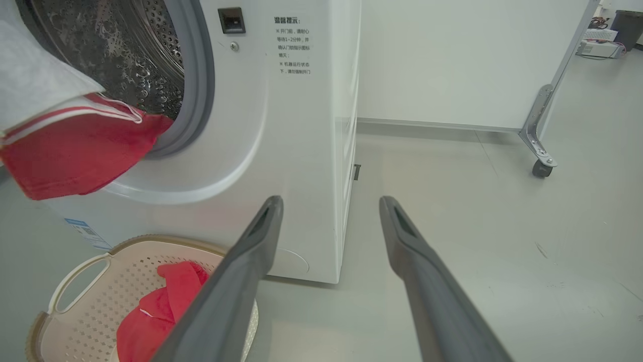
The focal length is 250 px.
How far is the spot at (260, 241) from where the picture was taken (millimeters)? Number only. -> 83
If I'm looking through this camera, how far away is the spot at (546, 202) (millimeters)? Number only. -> 658
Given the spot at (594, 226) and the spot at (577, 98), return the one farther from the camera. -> spot at (577, 98)
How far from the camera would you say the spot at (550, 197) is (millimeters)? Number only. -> 671
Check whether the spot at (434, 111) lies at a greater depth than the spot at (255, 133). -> Yes
